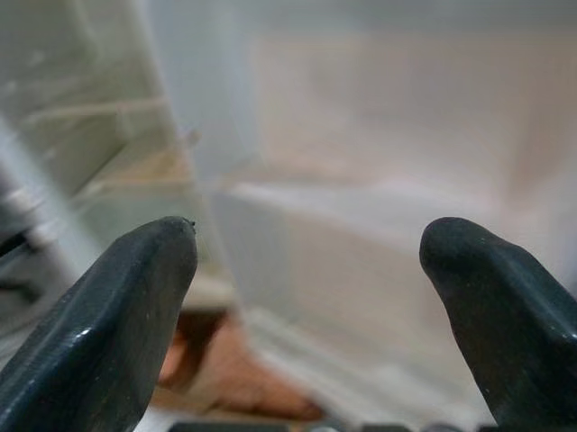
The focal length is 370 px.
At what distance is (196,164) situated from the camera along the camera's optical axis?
39.8 centimetres

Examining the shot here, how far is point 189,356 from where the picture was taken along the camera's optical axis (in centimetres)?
89.7

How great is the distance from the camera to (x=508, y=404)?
0.225 ft

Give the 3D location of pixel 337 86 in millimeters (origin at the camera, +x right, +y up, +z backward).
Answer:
(38, 108, -306)

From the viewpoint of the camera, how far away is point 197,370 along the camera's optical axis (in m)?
0.89

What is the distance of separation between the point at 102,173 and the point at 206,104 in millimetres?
513

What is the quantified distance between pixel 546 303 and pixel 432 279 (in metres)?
0.04

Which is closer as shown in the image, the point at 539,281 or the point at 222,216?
the point at 539,281

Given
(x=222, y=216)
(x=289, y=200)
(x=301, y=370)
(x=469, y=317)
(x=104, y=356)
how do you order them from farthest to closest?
(x=301, y=370) > (x=222, y=216) > (x=289, y=200) > (x=469, y=317) > (x=104, y=356)

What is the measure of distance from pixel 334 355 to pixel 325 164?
10.62 inches

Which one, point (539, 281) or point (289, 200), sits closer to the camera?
point (539, 281)

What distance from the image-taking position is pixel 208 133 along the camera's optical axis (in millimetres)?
381

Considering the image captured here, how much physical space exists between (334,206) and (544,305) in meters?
0.28

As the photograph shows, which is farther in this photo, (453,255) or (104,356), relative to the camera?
(453,255)

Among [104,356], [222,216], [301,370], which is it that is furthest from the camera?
[301,370]

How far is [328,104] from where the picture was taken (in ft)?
1.05

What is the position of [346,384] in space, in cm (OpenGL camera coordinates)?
(7.2, -22.4, -48.7)

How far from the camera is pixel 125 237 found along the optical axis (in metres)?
0.08

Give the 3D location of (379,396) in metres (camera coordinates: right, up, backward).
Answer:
(0.110, -0.229, -0.465)

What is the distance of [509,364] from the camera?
0.227ft

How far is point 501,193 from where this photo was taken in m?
0.27

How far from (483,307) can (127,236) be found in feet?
0.26

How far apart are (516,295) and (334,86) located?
0.27 m
